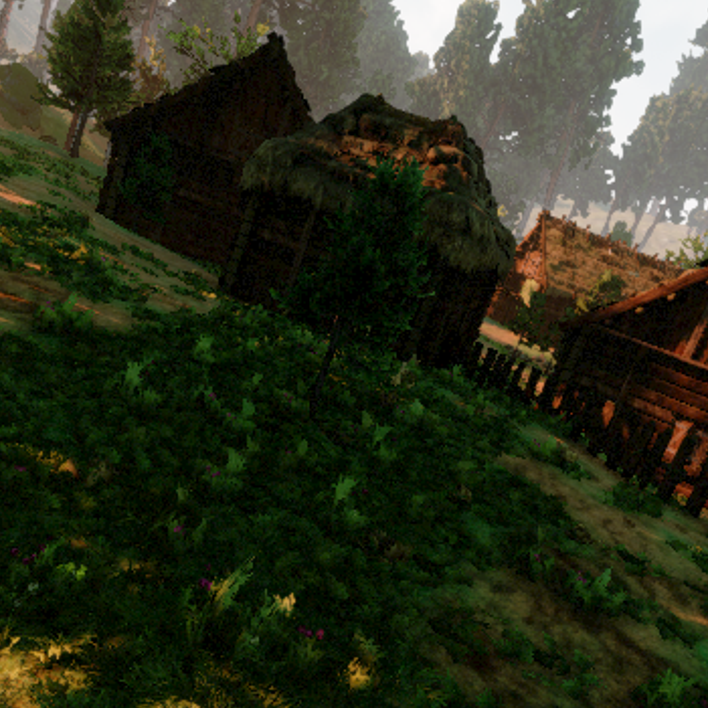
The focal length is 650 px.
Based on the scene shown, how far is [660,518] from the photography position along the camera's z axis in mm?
10136

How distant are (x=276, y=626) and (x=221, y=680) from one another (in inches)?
18.9

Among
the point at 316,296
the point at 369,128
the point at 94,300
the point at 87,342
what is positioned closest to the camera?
the point at 316,296

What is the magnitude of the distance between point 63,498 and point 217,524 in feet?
4.09

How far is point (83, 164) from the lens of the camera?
122 ft

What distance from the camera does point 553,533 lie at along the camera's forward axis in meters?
8.00

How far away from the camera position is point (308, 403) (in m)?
9.05

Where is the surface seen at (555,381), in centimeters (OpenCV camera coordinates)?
(467, 68, 1491)

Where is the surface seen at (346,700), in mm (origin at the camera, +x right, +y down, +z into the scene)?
(-43, 2199, 3919)

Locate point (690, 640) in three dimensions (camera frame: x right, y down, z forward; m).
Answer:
(3.47, 2.96, 6.38)

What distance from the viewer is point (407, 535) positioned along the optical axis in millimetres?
6581

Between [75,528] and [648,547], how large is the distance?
291 inches

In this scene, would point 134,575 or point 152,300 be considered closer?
point 134,575

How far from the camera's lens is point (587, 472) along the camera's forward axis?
1155 cm

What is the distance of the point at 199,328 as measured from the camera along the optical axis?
11.6 metres

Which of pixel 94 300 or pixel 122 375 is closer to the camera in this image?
pixel 122 375

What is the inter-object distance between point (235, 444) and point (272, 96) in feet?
64.2

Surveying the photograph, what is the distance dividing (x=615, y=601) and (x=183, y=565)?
170 inches

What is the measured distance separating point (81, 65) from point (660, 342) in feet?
109

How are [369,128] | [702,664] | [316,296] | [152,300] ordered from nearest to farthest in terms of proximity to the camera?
[702,664] < [316,296] < [152,300] < [369,128]

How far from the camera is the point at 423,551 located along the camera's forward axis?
247 inches

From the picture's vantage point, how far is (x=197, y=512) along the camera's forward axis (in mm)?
5465
